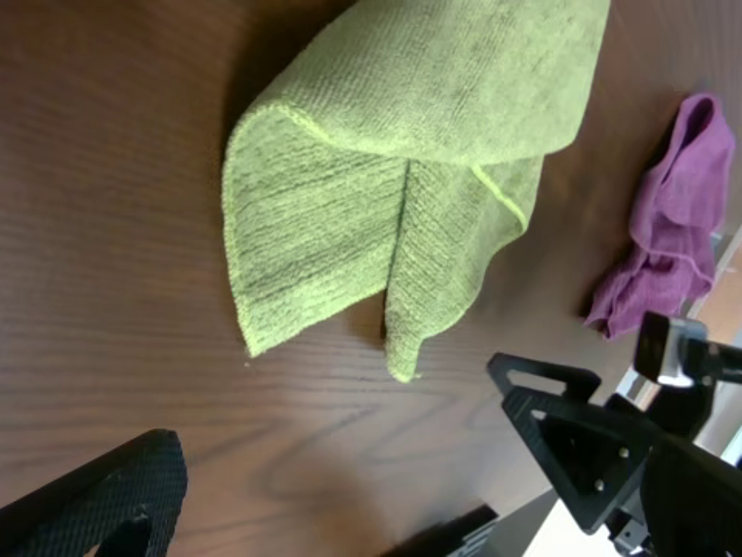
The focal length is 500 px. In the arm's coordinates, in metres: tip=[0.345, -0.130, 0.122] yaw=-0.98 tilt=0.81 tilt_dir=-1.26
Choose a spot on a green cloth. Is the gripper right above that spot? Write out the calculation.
Green cloth: at (393, 140)
Spot straight below the gripper: (127, 205)
Error right in the picture ≈ 0.084 m
Error up in the picture ≈ 0.011 m
Picture right, in the arm's axes = (cos(yaw), sin(yaw)) = (cos(-0.98), sin(-0.98)) = (0.557, -0.830)
Picture up, in the arm's axes = (-sin(yaw), cos(yaw)) = (0.830, 0.557)
Move = error right × picture right + error up × picture up = 0.084 × (0.557, -0.830) + 0.011 × (0.830, 0.557) = (0.056, -0.064) m
Goal = tip + move = (0.345, -0.130) + (0.056, -0.064) = (0.401, -0.194) m
Distance to move = √(0.056² + (-0.064)²) = 0.085 m
Lined up (within 0.02 m)? 0.085 ≥ 0.02, so no
